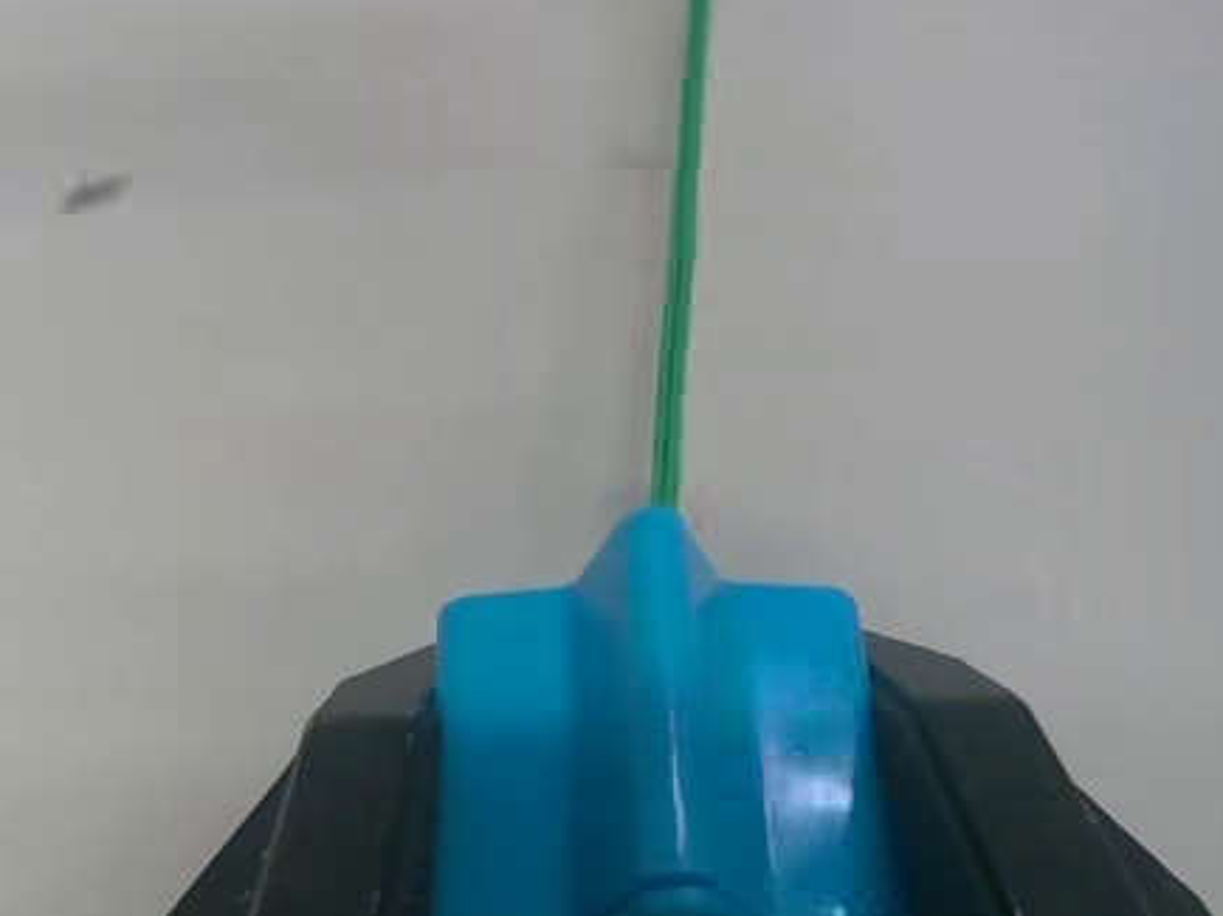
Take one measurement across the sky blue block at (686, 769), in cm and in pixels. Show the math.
Real size ≈ 2.9 cm
Edge pixels: (442, 767), (876, 772)
Size in the image = √((876 - 442)² + (772 - 767)²) = 434 px
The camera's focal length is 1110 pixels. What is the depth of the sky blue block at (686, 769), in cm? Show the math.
Depth = focal length × real size / size in the image = 1110 × 2.9 / 434 = 7.4 cm
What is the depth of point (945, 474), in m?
0.105
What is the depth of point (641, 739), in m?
0.071
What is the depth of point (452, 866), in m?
0.073
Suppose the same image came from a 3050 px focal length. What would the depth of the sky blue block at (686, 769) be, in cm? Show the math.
Depth = focal length × real size / size in the image = 3050 × 2.9 / 434 = 20.4 cm
